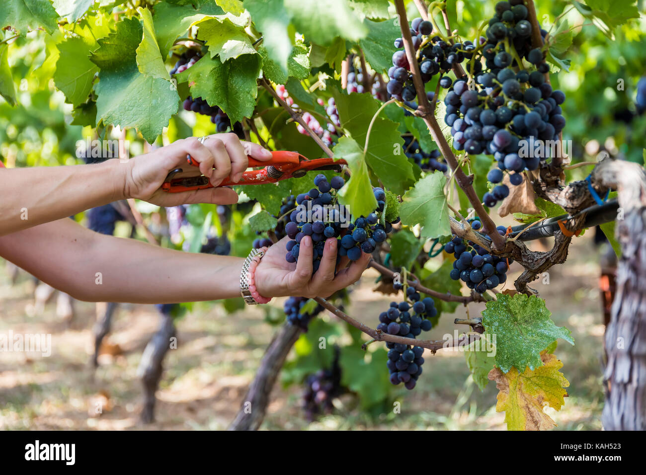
Grasp planning: width of the bunch of purple grapes located at (334, 223)? Roughly is fine. 11 cm
Before I go further, how long is the red pruning shears? Roughly is fine. 20 cm
Give me the longest visible dimension of the green grape leaf located at (131, 85). Roughly is fine. 13 cm
